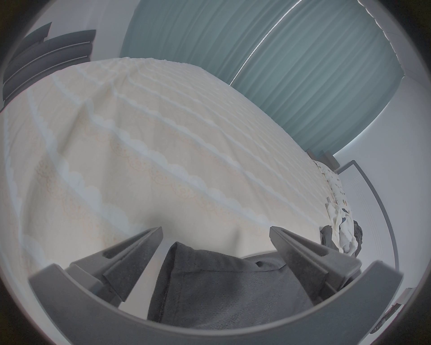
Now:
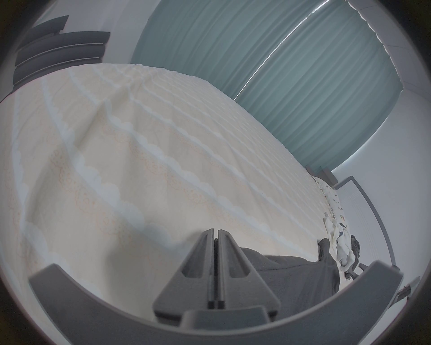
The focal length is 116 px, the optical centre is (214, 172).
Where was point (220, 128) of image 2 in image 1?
[212, 115]
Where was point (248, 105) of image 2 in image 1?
[244, 89]
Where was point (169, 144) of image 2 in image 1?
[154, 137]
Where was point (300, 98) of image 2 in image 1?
[298, 80]
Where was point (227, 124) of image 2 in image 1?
[221, 110]
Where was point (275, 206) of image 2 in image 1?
[274, 195]
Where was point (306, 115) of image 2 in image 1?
[306, 98]
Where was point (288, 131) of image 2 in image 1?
[288, 114]
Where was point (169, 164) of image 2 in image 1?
[154, 158]
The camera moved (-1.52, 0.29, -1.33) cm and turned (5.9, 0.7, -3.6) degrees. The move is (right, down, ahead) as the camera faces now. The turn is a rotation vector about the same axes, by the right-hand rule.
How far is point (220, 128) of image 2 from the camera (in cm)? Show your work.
Match in image 1: (212, 115)
Lens distortion: small
Corrected for the turn = (212, 115) rotated by (-5.9, -0.7, 3.6) degrees = (214, 129)
Parallax in x = 214 - 220 = -6 px, too small to triangulate
Depth by eye ≈ 30.3 cm
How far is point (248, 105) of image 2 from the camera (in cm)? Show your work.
Match in image 1: (244, 89)
Lens distortion: too large to triangulate
Depth by eye ≈ 118.7 cm
